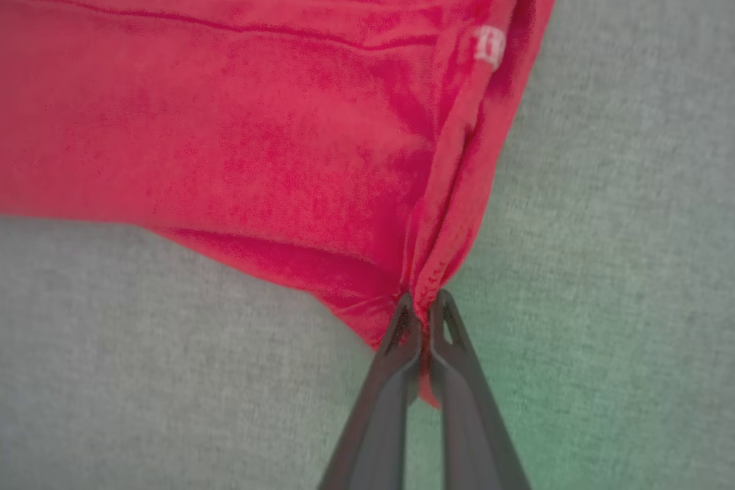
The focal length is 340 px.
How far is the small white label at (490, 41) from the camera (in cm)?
8.7
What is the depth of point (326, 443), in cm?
10.7
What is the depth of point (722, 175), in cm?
10.0
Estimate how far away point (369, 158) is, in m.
0.10
